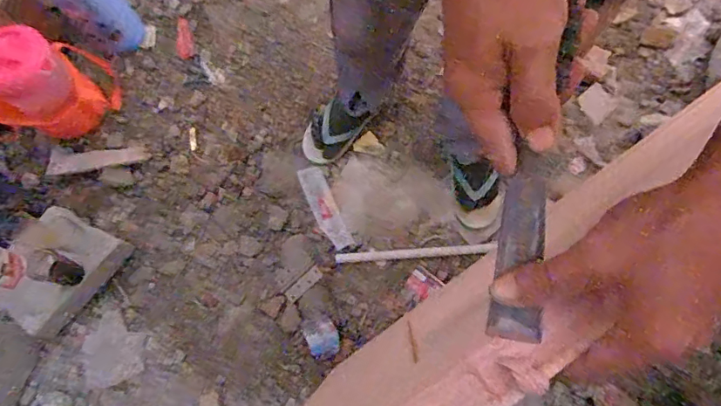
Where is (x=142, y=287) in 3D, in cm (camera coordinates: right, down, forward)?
(-46.0, 17.8, 102.3)

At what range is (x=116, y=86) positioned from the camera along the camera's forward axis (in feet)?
3.708

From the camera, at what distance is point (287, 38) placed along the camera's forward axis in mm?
1181

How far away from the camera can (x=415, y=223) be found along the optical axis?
42.04 inches

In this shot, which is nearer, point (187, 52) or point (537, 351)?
point (537, 351)

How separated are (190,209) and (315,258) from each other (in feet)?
1.011

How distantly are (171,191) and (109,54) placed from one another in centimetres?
34.7

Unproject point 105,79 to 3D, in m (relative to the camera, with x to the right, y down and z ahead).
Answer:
(-0.590, -0.285, 1.109)

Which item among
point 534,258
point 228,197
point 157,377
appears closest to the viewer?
point 534,258

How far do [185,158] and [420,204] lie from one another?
549mm

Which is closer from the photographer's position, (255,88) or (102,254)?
(102,254)

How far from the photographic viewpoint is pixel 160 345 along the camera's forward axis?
100.7cm

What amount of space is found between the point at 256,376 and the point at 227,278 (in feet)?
0.682

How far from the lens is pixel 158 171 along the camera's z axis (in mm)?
1113

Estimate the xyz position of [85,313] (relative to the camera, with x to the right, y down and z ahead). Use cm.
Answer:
(-56.5, 22.5, 99.2)

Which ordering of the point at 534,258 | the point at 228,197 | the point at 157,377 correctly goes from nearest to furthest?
the point at 534,258 < the point at 157,377 < the point at 228,197

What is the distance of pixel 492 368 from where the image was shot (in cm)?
29.7

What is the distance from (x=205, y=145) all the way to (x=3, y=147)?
0.427 m

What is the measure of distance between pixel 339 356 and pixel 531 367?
2.453ft

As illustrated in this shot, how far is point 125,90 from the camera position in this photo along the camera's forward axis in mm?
1137

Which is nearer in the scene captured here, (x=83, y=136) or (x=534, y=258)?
(x=534, y=258)

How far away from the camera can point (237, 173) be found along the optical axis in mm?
1114

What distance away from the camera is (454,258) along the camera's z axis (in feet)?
3.370
